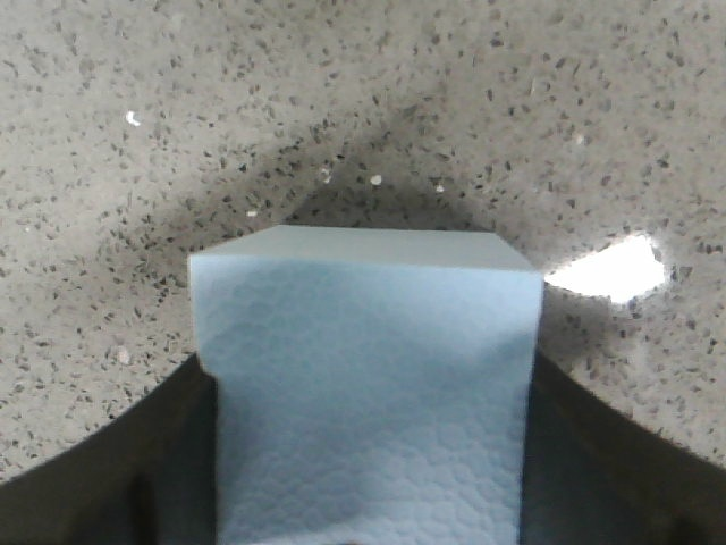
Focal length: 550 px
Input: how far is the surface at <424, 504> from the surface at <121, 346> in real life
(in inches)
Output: 4.3 inches
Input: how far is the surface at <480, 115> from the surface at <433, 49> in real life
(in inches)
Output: 0.8 inches
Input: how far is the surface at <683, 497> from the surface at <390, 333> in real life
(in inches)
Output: 1.8 inches
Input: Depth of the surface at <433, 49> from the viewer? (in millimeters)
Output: 145 millimeters
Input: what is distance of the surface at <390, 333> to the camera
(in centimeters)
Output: 9.3 centimeters
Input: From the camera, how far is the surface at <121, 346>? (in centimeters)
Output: 16.6 centimeters
